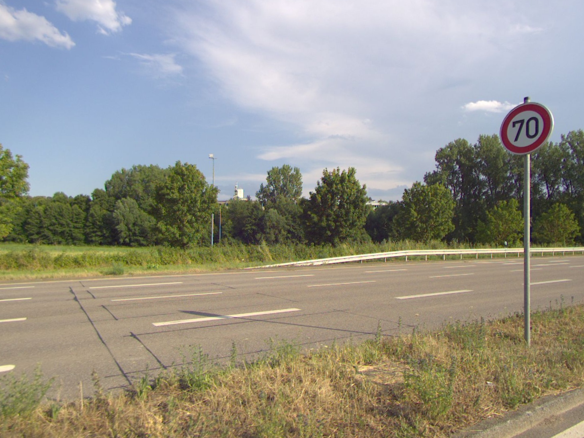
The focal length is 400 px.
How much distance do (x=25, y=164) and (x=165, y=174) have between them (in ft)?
31.7

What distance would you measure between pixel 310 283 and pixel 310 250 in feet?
49.5

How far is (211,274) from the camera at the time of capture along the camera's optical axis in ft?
51.7

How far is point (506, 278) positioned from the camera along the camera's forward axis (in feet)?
45.4

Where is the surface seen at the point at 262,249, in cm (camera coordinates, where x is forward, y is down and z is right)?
(2536, 191, -190)

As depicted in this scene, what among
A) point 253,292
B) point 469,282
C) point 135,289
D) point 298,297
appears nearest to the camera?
point 298,297

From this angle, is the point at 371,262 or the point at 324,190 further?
the point at 324,190

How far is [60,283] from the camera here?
12.7m

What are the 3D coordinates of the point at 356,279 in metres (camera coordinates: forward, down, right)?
(13.39, 1.97, 2.14)

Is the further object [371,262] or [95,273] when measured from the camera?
[371,262]

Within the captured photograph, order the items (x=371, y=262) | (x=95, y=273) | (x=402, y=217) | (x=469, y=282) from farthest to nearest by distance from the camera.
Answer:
1. (x=402, y=217)
2. (x=371, y=262)
3. (x=95, y=273)
4. (x=469, y=282)

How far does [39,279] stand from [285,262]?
38.1ft

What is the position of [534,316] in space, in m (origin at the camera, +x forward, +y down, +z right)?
(6.20, 1.42, 3.68)

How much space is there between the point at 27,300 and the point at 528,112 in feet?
34.0

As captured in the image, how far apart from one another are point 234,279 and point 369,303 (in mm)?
6443

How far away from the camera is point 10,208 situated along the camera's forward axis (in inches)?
1057

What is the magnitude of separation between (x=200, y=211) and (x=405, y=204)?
26.9 meters

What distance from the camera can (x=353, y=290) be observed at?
1054 cm

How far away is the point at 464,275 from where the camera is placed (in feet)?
49.5

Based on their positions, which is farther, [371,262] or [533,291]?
[371,262]

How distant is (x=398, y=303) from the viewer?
27.5 feet

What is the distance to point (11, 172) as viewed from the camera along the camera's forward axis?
26.1 meters

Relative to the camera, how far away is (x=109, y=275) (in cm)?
1519
